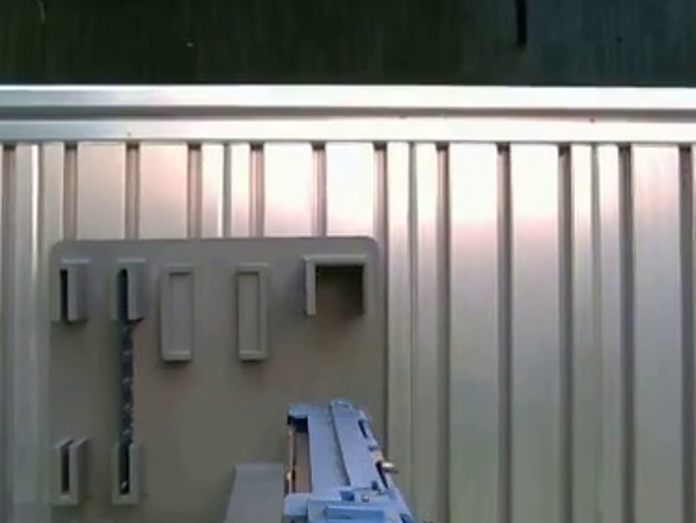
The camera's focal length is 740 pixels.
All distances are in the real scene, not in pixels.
Going straight from pixel (40, 411) to pixel (239, 367) covers 13 centimetres.
Going straight from pixel (144, 40) to pixel (6, 508) covers 100 centimetres.
Going straight from pixel (443, 49) to pixel (575, 219) covers 90 centimetres.
